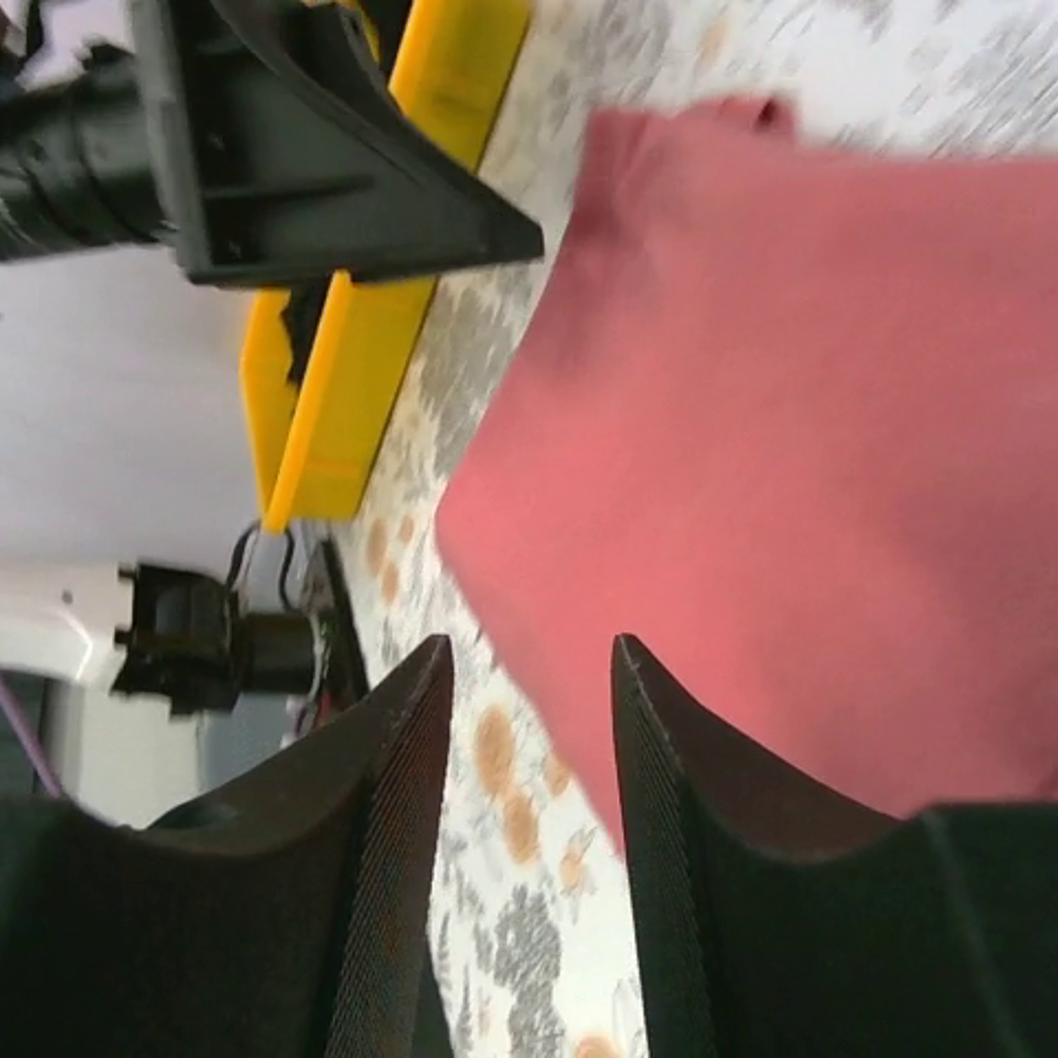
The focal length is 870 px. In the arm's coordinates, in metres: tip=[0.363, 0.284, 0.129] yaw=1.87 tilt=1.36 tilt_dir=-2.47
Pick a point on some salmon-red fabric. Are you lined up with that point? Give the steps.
Salmon-red fabric: at (873, 435)
Where the gripper would land if lowered straight down: (897, 681)
Offset right in the picture: about 0.004 m
Offset up in the picture: about 0.057 m
Picture right, in the arm's axes = (cos(yaw), sin(yaw)) = (cos(1.87), sin(1.87)) = (-0.295, 0.956)
Picture up, in the arm's axes = (-sin(yaw), cos(yaw)) = (-0.956, -0.295)
Move = offset right * picture right + offset up * picture up = 0.004 * (-0.295, 0.956) + 0.057 * (-0.956, -0.295) = (-0.056, -0.013) m
Goal = tip + move = (0.363, 0.284) + (-0.056, -0.013) = (0.307, 0.271) m
Length of the move = sqrt((-0.056)^2 + (-0.013)^2) = 0.057 m
Lined up (within 0.02 m)? 0.057 >= 0.02, so no
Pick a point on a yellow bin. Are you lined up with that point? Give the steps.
Yellow bin: at (314, 430)
Where the gripper would land if lowered straight down: (897, 681)
Offset right in the picture: about -0.384 m
Offset up in the picture: about 0.192 m
Picture right, in the arm's axes = (cos(yaw), sin(yaw)) = (cos(1.87), sin(1.87)) = (-0.295, 0.956)
Picture up, in the arm's axes = (-sin(yaw), cos(yaw)) = (-0.956, -0.295)
Move = offset right * picture right + offset up * picture up = -0.384 * (-0.295, 0.956) + 0.192 * (-0.956, -0.295) = (-0.070, -0.424) m
Goal = tip + move = (0.363, 0.284) + (-0.070, -0.424) = (0.293, -0.140) m
Length of the move = sqrt((-0.070)^2 + (-0.424)^2) = 0.430 m
Lined up (within 0.02 m)? 0.430 >= 0.02, so no
